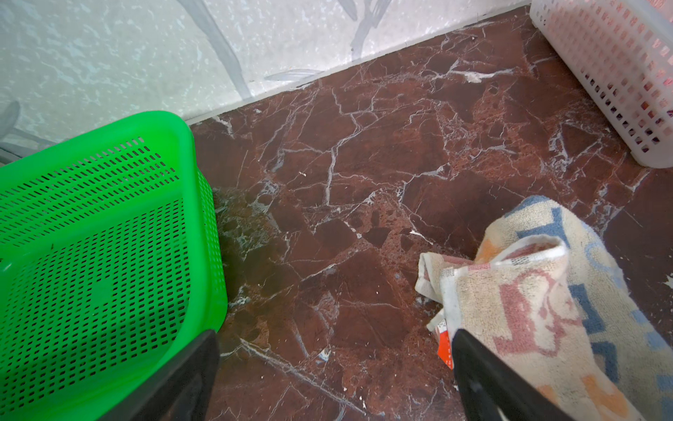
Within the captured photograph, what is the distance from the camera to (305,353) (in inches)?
9.39

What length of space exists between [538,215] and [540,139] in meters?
0.15

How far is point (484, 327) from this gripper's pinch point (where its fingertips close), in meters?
0.13

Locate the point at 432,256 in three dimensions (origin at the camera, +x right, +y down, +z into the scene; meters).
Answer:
(0.096, 0.044, 0.235)

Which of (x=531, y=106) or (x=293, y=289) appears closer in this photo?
(x=293, y=289)

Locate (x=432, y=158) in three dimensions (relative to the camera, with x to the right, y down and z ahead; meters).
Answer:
(0.123, -0.061, 0.302)

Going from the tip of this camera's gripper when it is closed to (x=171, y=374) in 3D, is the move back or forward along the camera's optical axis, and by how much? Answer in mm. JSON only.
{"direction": "back", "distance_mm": 23}

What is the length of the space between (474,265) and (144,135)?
0.36 meters

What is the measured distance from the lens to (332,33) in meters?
0.37

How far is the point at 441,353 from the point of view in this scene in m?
0.21

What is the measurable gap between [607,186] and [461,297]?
0.773 ft

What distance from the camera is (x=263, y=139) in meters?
0.35

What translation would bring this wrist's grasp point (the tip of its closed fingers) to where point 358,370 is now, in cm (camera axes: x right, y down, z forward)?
(2.3, 9.3, 13.2)

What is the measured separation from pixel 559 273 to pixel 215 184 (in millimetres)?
376

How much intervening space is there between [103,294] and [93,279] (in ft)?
0.09

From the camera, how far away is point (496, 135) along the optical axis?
30.1cm

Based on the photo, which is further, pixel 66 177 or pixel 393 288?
pixel 66 177

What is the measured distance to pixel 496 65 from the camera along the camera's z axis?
1.131 ft

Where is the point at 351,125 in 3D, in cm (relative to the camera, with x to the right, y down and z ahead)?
(2.3, -11.4, 34.1)

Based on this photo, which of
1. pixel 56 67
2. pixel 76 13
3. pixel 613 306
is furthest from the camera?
pixel 56 67

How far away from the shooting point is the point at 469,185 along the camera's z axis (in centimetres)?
28.1

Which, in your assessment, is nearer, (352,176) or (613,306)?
(613,306)

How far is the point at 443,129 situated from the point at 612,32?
17.7cm

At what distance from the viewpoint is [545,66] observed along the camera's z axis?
1.089 feet

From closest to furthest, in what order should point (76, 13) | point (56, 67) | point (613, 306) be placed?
point (613, 306)
point (76, 13)
point (56, 67)

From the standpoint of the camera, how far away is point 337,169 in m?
0.32

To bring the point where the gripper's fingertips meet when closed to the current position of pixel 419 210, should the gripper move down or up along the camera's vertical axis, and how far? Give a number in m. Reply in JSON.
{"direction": "up", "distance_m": 0.050}
